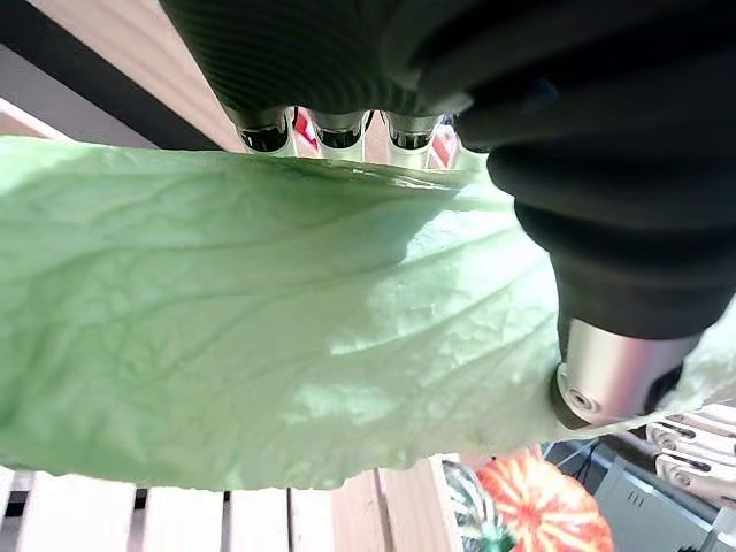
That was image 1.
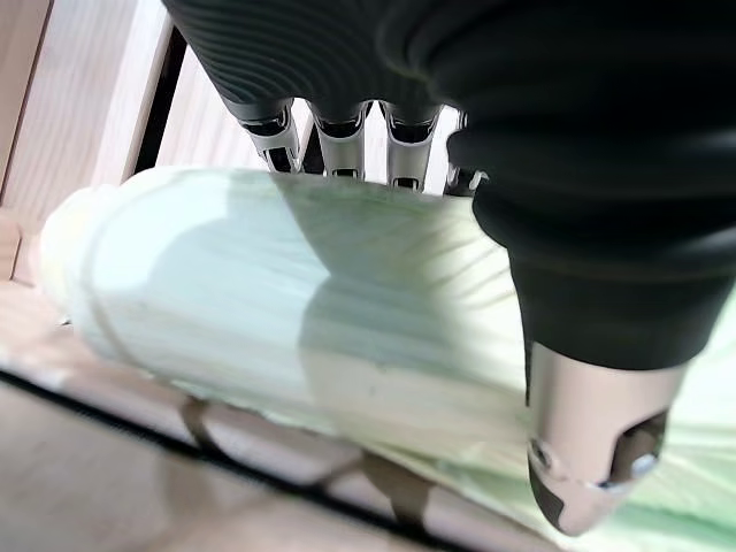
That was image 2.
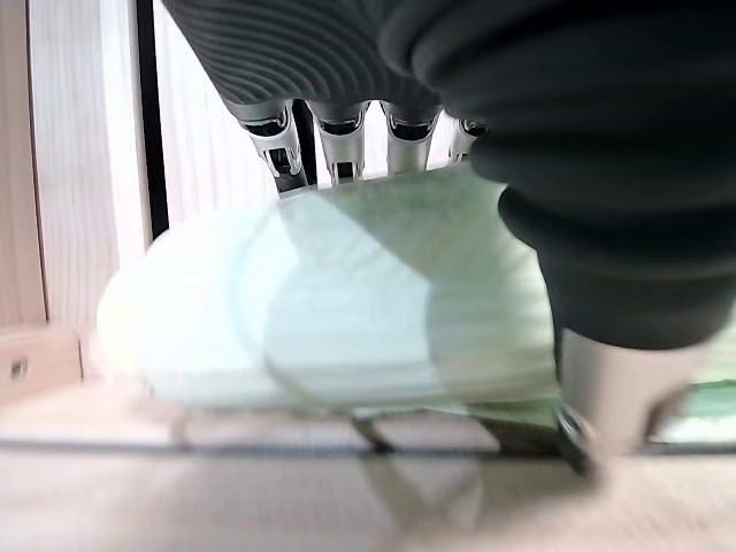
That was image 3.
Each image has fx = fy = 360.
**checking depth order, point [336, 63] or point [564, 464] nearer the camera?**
Point [336, 63]

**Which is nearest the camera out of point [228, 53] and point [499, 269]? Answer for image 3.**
Point [228, 53]

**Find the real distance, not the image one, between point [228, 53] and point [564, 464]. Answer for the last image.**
13.5cm

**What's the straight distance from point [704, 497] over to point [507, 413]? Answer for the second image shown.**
6.1cm

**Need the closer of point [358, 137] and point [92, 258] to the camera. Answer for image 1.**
Point [92, 258]

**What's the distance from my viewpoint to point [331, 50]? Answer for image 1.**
6.3cm

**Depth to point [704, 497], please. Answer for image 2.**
10.0cm

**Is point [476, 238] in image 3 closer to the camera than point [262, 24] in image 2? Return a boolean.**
False

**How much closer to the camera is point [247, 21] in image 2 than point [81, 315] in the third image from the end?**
2.5cm

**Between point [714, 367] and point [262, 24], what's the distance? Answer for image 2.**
13.9cm

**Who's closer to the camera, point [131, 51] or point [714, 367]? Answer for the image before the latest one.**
Point [714, 367]

